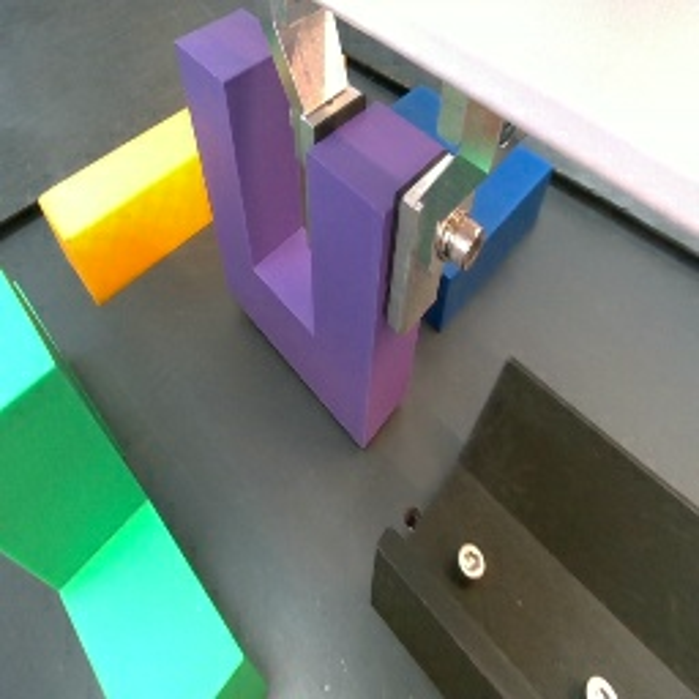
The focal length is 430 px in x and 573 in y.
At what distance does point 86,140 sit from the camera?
0.285 meters

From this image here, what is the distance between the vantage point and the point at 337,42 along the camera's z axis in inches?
5.38

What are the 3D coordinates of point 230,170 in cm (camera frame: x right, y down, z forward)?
(-4.7, -5.8, 18.1)

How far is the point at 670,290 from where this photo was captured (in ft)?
0.780

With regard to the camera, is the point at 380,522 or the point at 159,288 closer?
the point at 380,522

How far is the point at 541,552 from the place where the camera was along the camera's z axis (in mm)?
166

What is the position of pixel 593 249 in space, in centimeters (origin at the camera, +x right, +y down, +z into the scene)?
(15.1, -4.6, 25.4)

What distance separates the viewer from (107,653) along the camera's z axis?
4.57 inches

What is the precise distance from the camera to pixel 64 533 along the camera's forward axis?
4.56 inches

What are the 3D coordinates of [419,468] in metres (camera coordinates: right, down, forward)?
(0.035, 0.039, 0.190)

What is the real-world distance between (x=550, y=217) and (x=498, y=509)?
16.1cm

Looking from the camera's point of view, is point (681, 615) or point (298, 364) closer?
point (681, 615)

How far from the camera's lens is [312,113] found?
13.6cm

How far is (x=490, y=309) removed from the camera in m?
0.233

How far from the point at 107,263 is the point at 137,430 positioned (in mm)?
77

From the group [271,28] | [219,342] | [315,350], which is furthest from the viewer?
[219,342]

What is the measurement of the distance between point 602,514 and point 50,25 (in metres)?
0.366

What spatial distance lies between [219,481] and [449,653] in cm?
10.9

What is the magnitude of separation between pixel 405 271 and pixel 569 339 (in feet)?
0.440

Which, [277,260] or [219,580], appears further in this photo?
[277,260]

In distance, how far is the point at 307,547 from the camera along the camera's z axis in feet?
0.572

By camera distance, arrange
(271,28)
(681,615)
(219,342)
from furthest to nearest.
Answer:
1. (219,342)
2. (681,615)
3. (271,28)

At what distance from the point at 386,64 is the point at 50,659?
1.139ft
